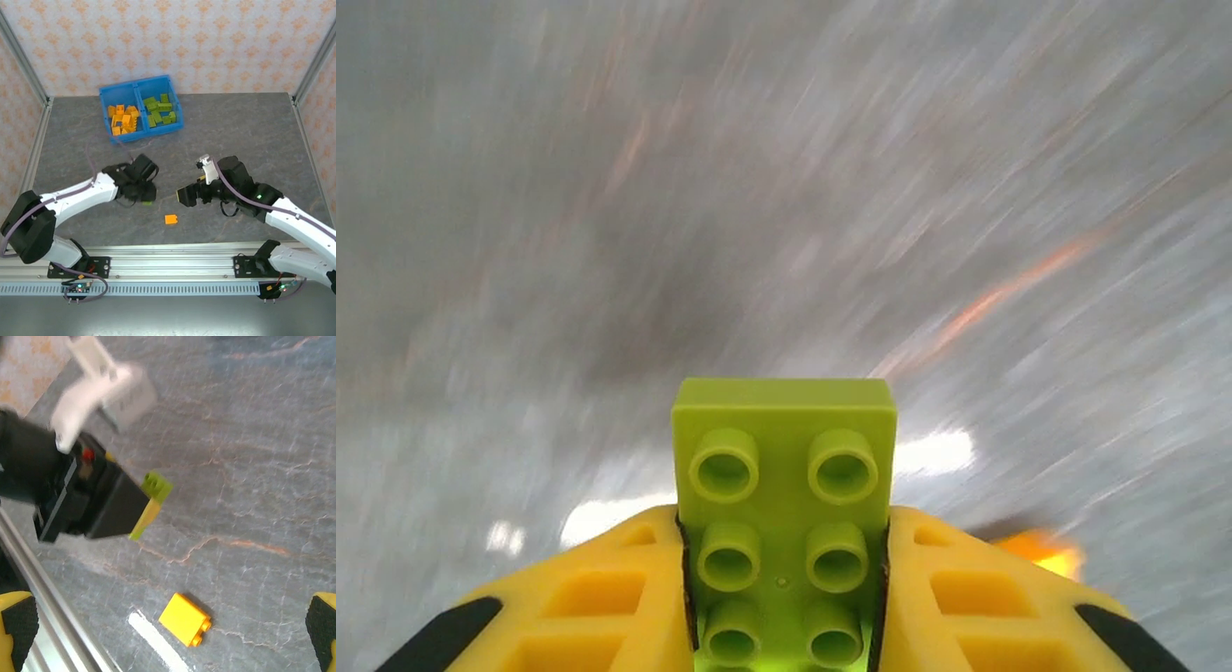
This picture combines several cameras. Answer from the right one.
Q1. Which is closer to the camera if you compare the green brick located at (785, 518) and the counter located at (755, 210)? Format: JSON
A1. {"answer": "green brick"}

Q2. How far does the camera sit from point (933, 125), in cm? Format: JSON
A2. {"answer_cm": 16}

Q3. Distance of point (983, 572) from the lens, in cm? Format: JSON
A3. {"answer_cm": 7}

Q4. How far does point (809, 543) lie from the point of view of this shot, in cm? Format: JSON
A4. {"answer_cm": 8}

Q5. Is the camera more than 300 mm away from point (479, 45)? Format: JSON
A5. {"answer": false}

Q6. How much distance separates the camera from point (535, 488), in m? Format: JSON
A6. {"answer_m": 0.15}

